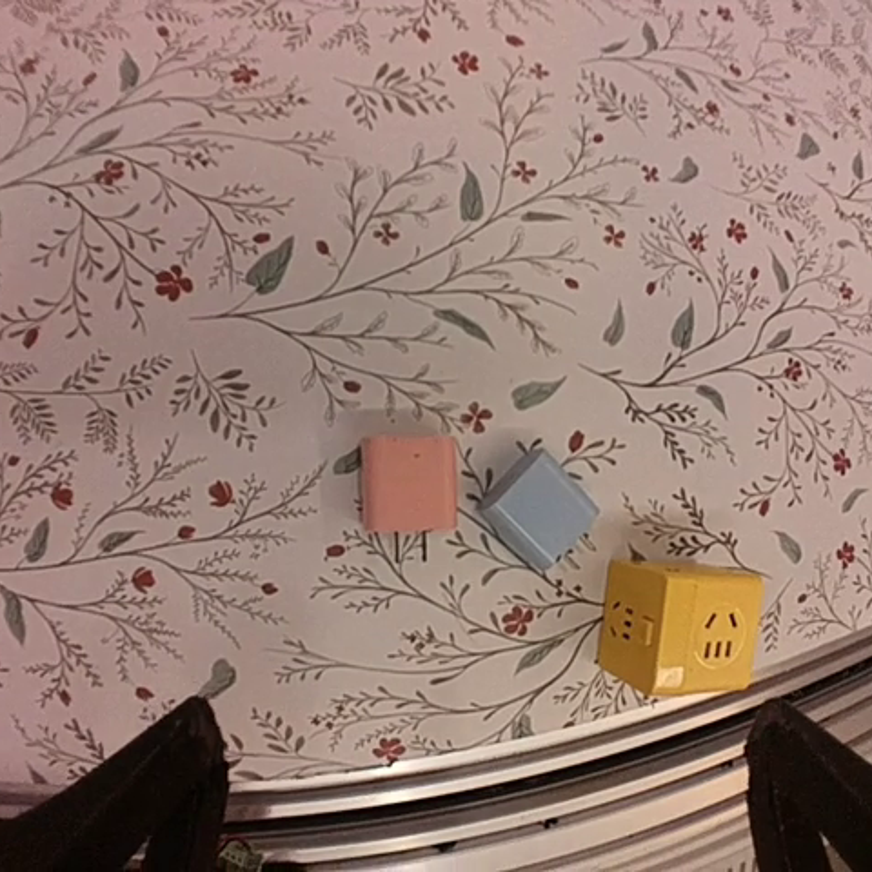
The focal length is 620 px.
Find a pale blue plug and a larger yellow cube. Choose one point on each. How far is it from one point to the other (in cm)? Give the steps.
Pale blue plug: at (540, 509), depth: about 28.2 cm
Larger yellow cube: at (682, 625), depth: about 26.1 cm
Offset across the image: about 8.2 cm
Depth offset = 28.2 - 26.1 = 2.1 cm
Distance = sqrt(offset across the image^2 + depth offset^2) = sqrt(8.2^2 + 2.1^2) = 8.5 cm
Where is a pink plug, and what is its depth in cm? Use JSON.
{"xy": [409, 482], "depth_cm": 26.7}
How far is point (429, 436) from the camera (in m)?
0.272
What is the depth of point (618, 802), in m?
0.308
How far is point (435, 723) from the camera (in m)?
0.286
